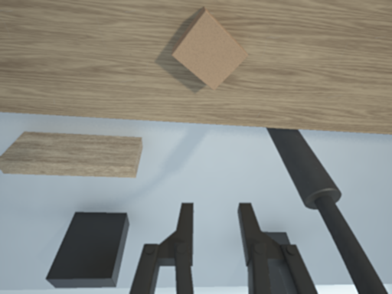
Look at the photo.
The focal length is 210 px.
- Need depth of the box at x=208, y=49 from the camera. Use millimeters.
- 263 mm
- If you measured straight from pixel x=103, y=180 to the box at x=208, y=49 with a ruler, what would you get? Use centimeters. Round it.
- 176 cm
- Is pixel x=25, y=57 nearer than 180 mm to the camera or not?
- No
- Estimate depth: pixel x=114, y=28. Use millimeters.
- 272 mm
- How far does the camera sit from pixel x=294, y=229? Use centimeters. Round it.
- 249 cm
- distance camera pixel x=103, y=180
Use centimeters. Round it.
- 177 cm
